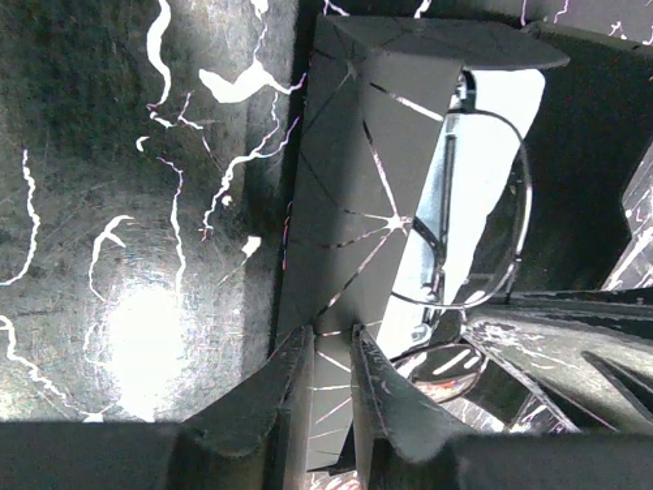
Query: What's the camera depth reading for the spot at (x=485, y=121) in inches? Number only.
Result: 5.5
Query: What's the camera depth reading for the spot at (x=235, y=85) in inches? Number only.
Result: 4.6
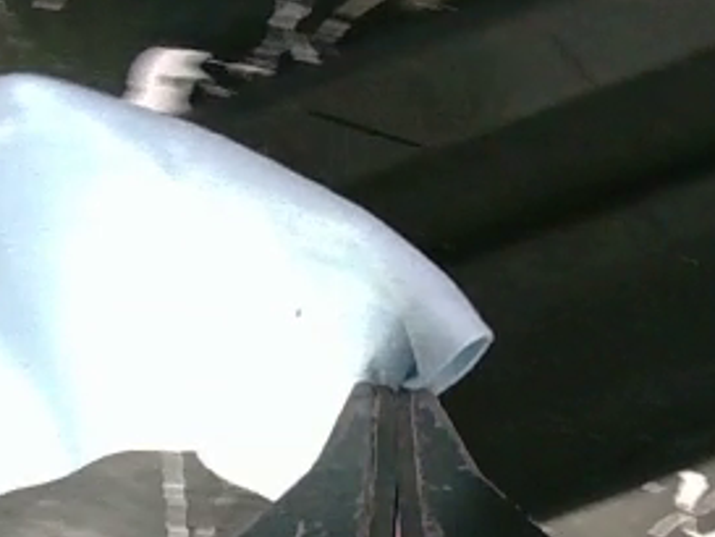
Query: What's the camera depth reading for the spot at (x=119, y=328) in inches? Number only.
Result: 5.9
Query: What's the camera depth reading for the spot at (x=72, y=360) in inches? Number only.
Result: 6.0
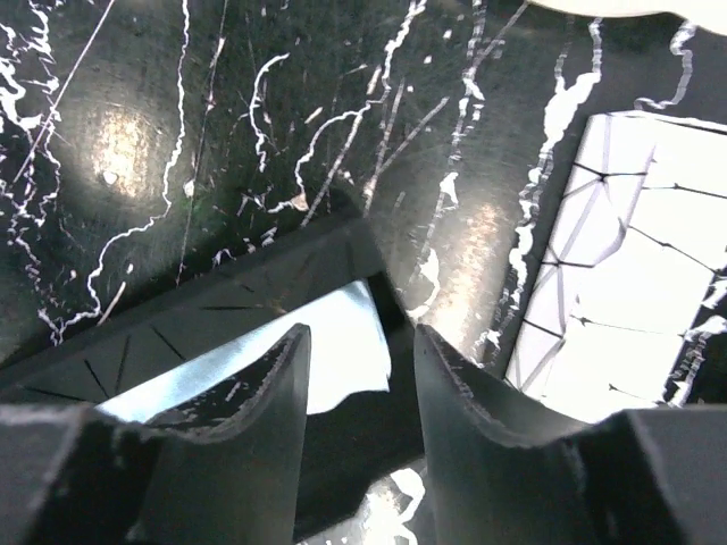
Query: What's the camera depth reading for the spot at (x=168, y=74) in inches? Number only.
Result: 5.8
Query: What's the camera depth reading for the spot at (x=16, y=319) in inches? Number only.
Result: 6.6
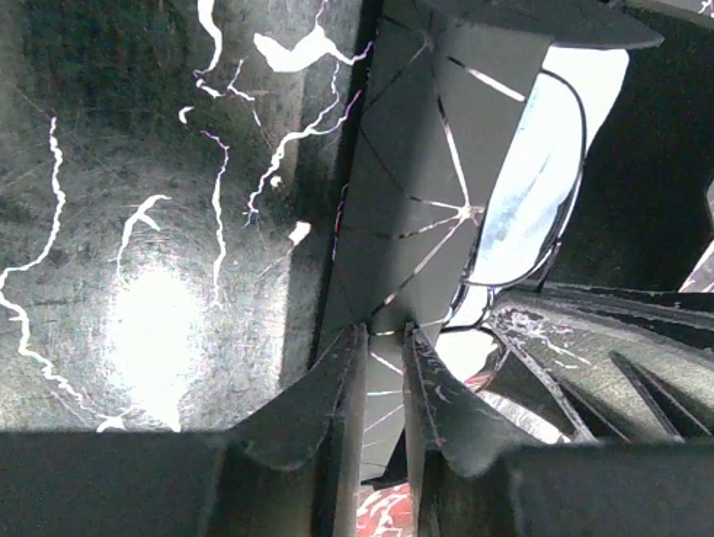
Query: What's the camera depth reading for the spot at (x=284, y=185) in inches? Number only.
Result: 5.3
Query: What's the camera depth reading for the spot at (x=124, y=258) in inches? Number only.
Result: 5.1
